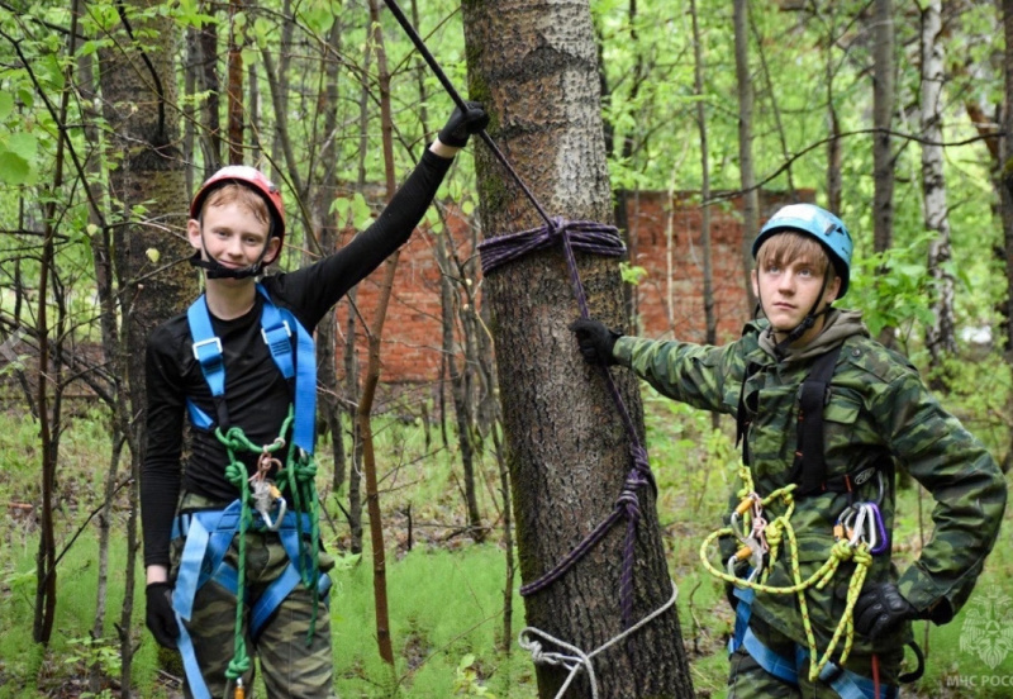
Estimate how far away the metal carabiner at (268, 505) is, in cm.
261.3
